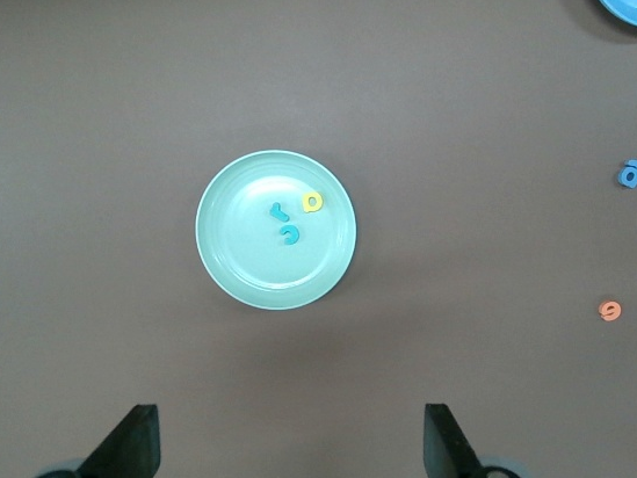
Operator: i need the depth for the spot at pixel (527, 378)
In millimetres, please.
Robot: The camera is 599 millimetres from the spot at pixel (527, 378).
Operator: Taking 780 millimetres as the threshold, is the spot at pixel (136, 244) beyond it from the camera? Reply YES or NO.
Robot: NO
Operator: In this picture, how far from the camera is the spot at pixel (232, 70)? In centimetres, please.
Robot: Somewhere near 55.1 centimetres.
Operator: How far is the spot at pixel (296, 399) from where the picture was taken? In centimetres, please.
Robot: It's 60.3 centimetres away.
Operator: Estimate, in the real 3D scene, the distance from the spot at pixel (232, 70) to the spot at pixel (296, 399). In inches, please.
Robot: About 17.0 inches apart.
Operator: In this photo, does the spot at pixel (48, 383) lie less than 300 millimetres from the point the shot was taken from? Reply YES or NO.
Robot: NO
